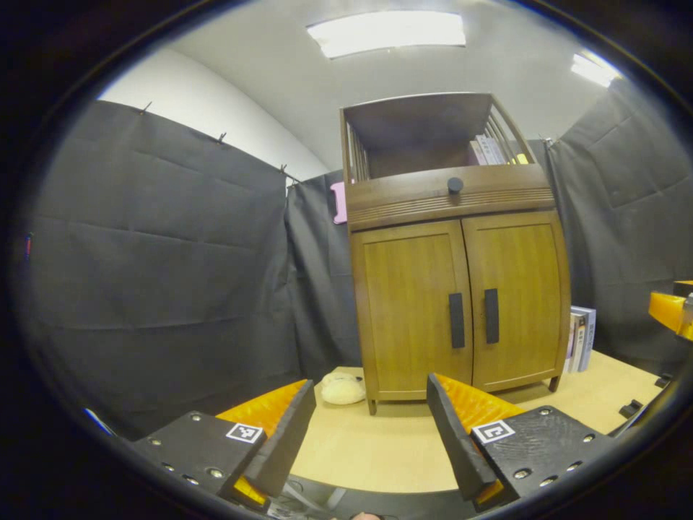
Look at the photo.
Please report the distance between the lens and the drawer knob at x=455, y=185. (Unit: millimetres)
502
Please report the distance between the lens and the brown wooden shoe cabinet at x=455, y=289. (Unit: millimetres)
513
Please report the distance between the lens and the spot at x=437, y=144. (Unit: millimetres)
925
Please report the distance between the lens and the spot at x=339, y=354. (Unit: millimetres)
1324
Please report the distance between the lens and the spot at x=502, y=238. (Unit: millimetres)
479
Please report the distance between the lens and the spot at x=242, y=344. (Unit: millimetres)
1044
